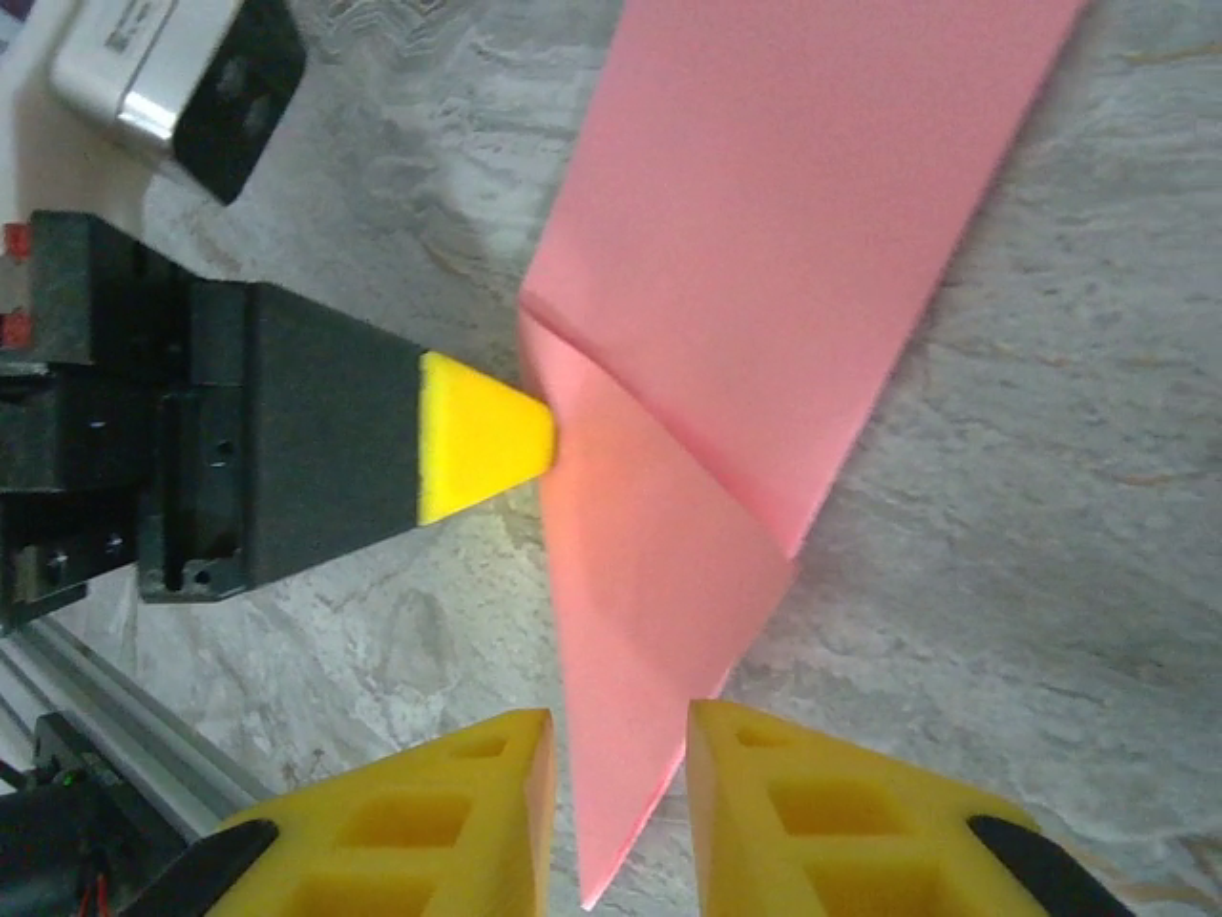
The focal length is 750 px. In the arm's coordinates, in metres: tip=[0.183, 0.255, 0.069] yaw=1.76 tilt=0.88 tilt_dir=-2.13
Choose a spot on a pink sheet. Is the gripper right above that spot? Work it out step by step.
Pink sheet: at (783, 167)
Going straight down, the gripper lands at: (823, 678)
Error right in the image: about -0.001 m
Error up in the image: about 0.096 m
Image right, in the arm's axes = (cos(yaw), sin(yaw)) = (cos(1.76), sin(1.76)) = (-0.188, 0.982)
Image up, in the arm's axes = (-sin(yaw), cos(yaw)) = (-0.982, -0.188)
Move = error right * image right + error up * image up = -0.001 * (-0.188, 0.982) + 0.096 * (-0.982, -0.188) = (-0.094, -0.019) m
New position = tip + move = (0.183, 0.255) + (-0.094, -0.019) = (0.089, 0.236) m
Length of the move = sqrt((-0.094)^2 + (-0.019)^2) = 0.096 m
Lined up (within 0.02 m)? 0.096 >= 0.02, so no
